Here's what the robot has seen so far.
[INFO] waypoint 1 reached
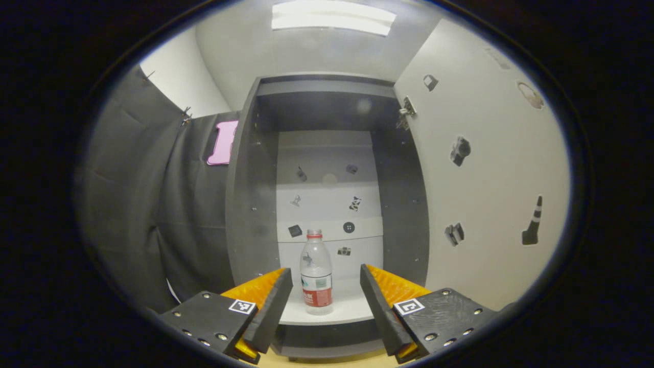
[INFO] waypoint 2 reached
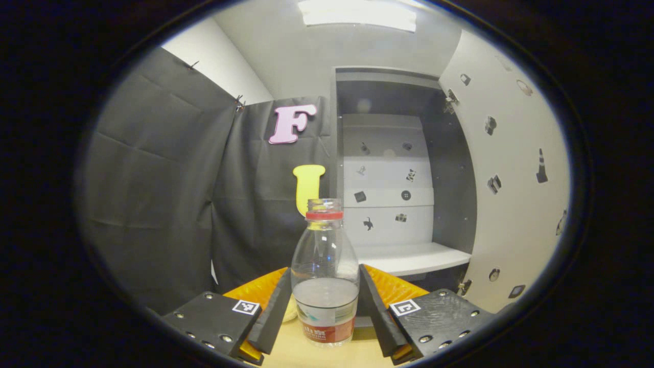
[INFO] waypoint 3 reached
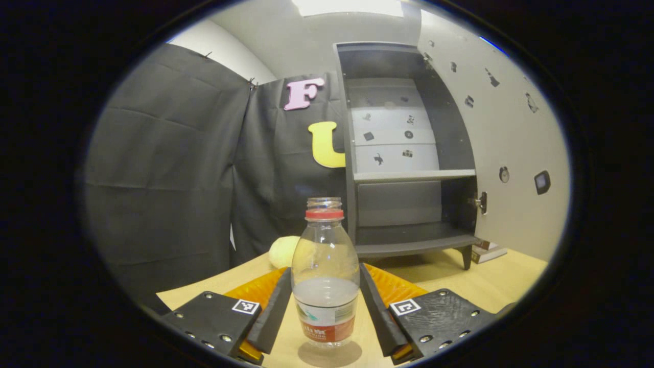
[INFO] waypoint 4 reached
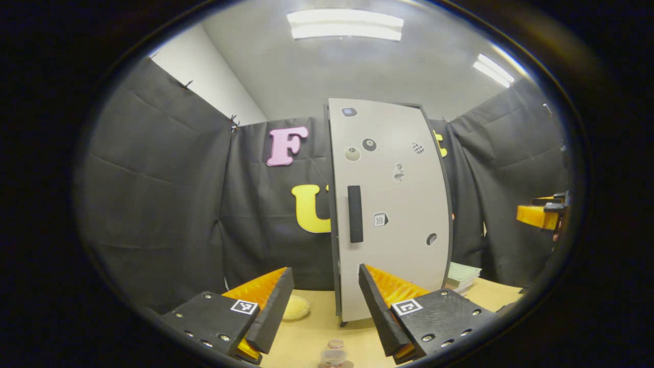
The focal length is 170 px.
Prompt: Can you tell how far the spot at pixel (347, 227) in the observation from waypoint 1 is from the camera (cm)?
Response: Around 54.1cm

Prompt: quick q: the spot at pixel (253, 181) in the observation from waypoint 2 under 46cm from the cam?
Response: No

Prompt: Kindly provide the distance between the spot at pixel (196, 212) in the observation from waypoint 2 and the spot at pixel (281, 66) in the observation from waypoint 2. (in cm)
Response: Around 219.7cm

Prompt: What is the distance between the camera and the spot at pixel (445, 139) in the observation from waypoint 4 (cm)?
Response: Around 88.5cm

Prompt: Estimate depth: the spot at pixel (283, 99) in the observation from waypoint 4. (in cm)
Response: Around 213.5cm

